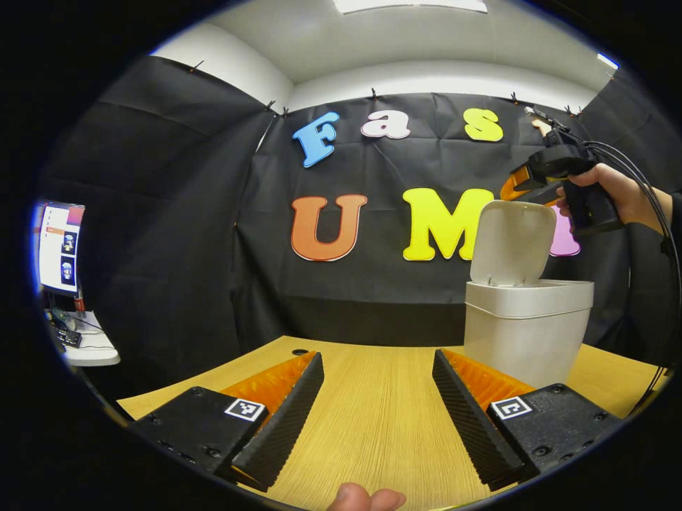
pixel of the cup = not visible
white bin (x, y) = (526, 333)
wooden desktop pixel = (384, 426)
straight-line distance the spot at (401, 336) to the spot at (251, 404) = 68 cm
